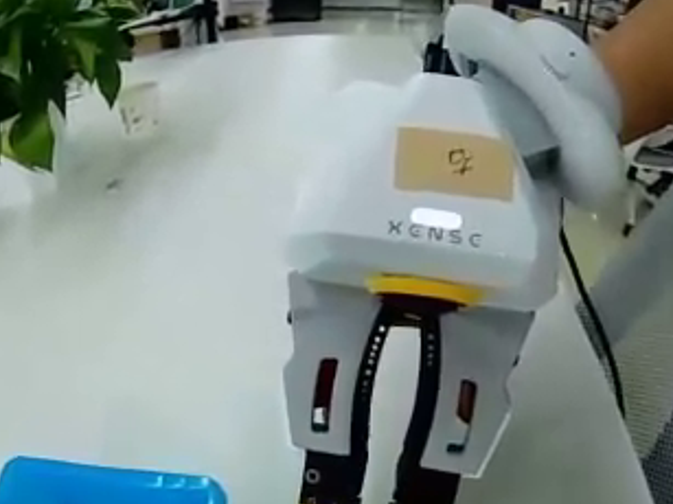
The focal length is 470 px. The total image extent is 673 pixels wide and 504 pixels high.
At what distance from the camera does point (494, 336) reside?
15.2 cm

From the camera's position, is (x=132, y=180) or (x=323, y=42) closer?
(x=132, y=180)

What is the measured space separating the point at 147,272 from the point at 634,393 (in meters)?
0.412

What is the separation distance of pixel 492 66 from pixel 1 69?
1.490ft

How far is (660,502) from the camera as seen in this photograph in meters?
0.225

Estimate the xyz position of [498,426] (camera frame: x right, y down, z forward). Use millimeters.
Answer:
(59, 62, 151)

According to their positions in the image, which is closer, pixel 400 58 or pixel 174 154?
pixel 174 154

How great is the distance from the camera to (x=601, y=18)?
3.907 meters

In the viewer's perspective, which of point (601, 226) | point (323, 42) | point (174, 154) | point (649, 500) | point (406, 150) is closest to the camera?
point (406, 150)

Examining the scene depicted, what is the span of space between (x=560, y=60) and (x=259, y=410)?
0.242 meters

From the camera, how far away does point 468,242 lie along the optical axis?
3.64 inches

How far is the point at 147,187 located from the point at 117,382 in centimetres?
30.4

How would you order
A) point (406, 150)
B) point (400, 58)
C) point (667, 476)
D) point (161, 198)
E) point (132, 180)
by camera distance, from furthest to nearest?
1. point (400, 58)
2. point (132, 180)
3. point (161, 198)
4. point (667, 476)
5. point (406, 150)

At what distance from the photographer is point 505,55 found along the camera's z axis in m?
0.099

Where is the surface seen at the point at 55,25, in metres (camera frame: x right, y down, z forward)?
(-0.315, -0.268, 0.408)

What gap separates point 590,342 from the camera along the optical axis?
0.302 meters

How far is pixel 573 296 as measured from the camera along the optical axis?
34.5 centimetres

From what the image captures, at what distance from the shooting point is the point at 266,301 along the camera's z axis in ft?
1.139

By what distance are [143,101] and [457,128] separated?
658mm

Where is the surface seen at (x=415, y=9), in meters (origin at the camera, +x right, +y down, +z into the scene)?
(0.971, -3.215, 5.431)

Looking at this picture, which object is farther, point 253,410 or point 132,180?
point 132,180

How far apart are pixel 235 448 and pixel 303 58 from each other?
1118 millimetres

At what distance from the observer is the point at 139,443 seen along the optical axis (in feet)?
0.795
